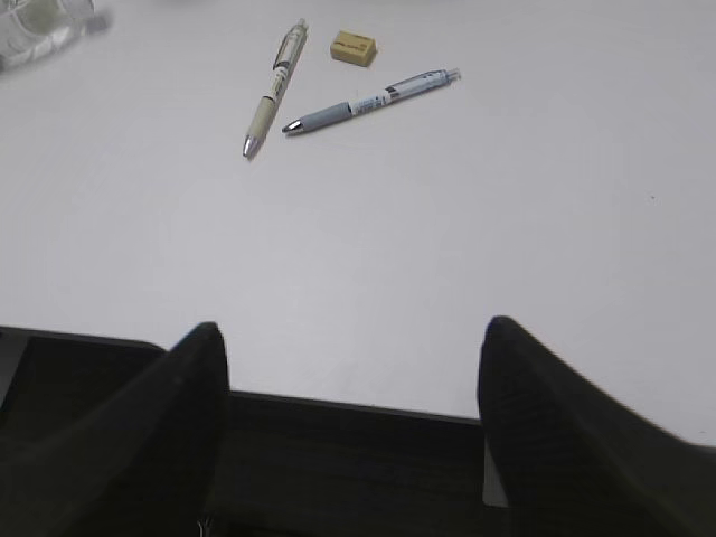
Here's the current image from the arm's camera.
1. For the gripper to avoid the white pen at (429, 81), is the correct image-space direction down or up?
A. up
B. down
B.
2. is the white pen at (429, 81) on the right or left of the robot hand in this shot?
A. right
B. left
A.
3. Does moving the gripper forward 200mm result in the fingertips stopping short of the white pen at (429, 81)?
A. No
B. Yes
B.
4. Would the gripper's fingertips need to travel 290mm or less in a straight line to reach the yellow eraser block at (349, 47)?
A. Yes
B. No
B.
